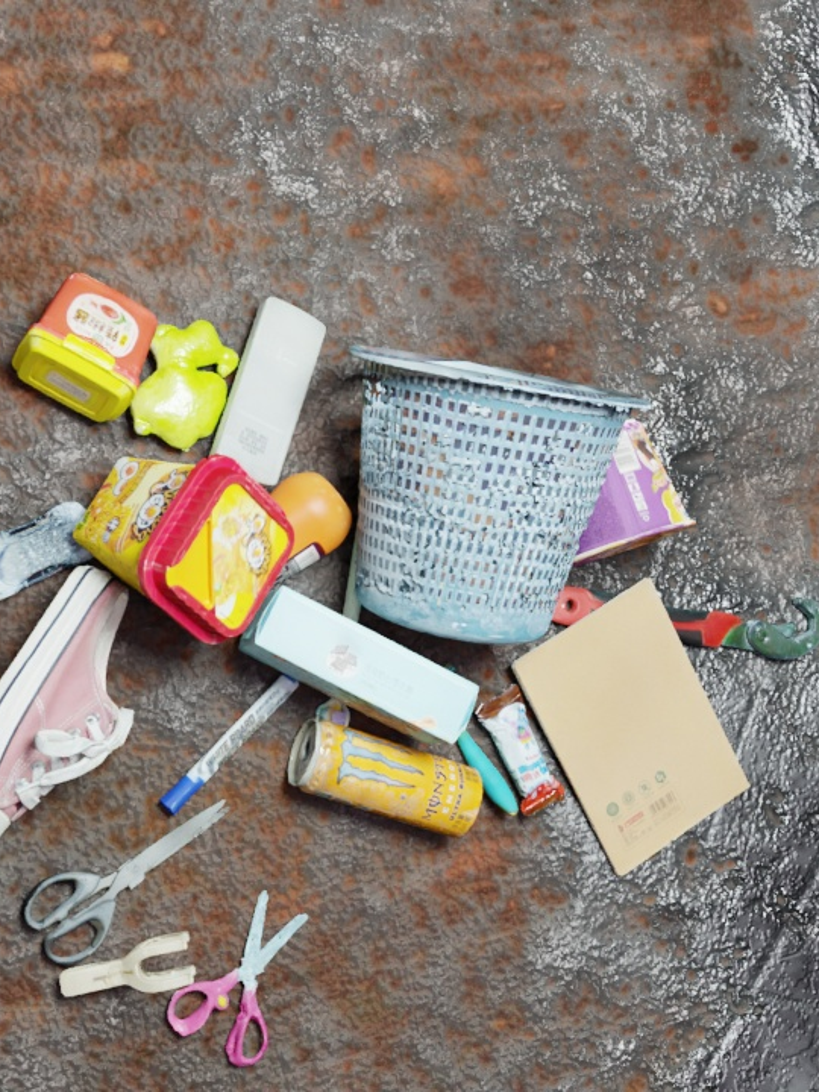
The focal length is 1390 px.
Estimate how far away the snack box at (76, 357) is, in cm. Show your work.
Opposite edges: (121, 293), (59, 403)
Actual span across the view ≈ 9.5 cm
Span in the image = sqrt((121 - 59)^2 + (403 - 293)^2) = 126 px
Distance from the camera = focal length * actual span / span in the image = 1390 * 9.5 / 126 = 104.8 cm
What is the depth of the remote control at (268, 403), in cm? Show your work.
Opposite edges: (295, 306), (244, 469)
Actual span across the view ≈ 13.5 cm
Span in the image = sqrt((295 - 244)^2 + (469 - 306)^2) = 171 px
Distance from the camera = focal length * actual span / span in the image = 1390 * 13.5 / 171 = 109.7 cm
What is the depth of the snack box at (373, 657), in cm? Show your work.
Opposite edges: (255, 616), (468, 724)
Actual span across the view ≈ 18.1 cm
Span in the image = sqrt((468 - 255)^2 + (724 - 616)^2) = 239 px
Distance from the camera = focal length * actual span / span in the image = 1390 * 18.1 / 239 = 105.3 cm
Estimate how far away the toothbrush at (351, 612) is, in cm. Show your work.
Opposite edges: (354, 572), (322, 719)
Actual span across the view ≈ 12.1 cm
Span in the image = sqrt((354 - 322)^2 + (719 - 572)^2) = 150 px
Distance from the camera = focal length * actual span / span in the image = 1390 * 12.1 / 150 = 112.1 cm
